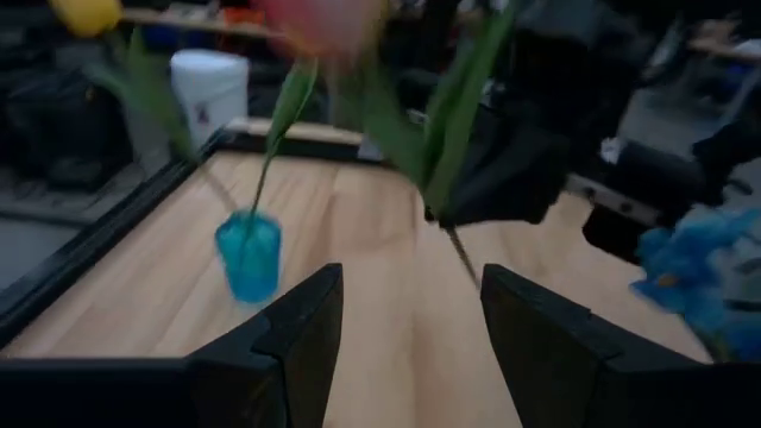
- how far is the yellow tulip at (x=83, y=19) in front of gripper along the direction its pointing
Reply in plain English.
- Measured along the approach axis, the fingertips are short of the yellow tulip at (x=83, y=19) by 8.1 inches.
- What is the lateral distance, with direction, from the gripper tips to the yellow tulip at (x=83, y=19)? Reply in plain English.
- The off-center distance of the yellow tulip at (x=83, y=19) from the gripper centerline is 8.8 inches left.
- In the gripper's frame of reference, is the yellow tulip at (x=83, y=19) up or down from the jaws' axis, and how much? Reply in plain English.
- The vertical component of the yellow tulip at (x=83, y=19)'s offset from the gripper axis, in the wrist image, is 3.7 inches up.
